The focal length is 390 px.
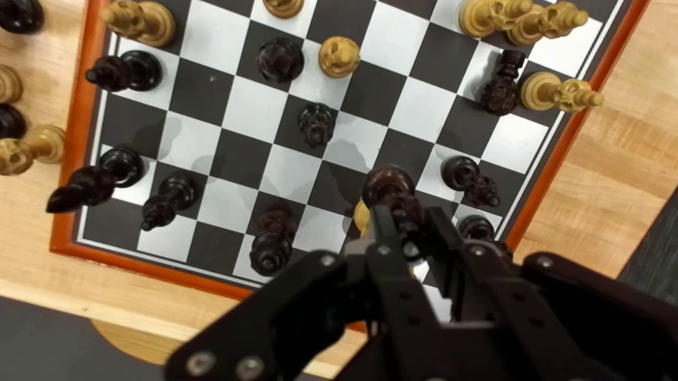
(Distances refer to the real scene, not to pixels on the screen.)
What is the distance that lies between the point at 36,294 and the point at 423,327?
0.39 m

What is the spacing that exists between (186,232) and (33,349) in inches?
64.63

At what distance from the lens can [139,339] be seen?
747 millimetres

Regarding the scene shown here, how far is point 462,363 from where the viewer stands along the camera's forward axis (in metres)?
0.08

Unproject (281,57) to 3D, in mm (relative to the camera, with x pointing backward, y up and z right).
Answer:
(-203, 70, -31)

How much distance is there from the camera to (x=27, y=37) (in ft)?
0.91

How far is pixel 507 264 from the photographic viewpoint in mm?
127

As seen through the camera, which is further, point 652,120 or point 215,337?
point 652,120

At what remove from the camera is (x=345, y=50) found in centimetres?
22.1

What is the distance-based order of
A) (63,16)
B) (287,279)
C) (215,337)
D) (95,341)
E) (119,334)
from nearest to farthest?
(215,337)
(287,279)
(63,16)
(119,334)
(95,341)

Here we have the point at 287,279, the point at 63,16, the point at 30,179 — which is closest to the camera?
the point at 287,279

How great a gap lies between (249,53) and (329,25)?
5.9 centimetres

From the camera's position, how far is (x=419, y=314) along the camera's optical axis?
90mm

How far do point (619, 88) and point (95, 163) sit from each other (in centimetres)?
41.3

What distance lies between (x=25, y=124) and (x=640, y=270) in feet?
6.50

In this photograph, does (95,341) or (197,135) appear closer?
(197,135)

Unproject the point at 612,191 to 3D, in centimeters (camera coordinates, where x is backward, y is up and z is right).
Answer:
(-34.2, 0.0, 23.9)

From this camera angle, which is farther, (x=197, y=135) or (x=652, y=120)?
(x=652, y=120)

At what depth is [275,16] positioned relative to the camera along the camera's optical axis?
265 millimetres

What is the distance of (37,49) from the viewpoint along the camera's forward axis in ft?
0.92

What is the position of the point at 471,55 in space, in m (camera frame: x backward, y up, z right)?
(-0.280, 0.098, 0.095)

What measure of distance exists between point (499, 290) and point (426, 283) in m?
0.25

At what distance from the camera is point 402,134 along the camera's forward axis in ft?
0.97
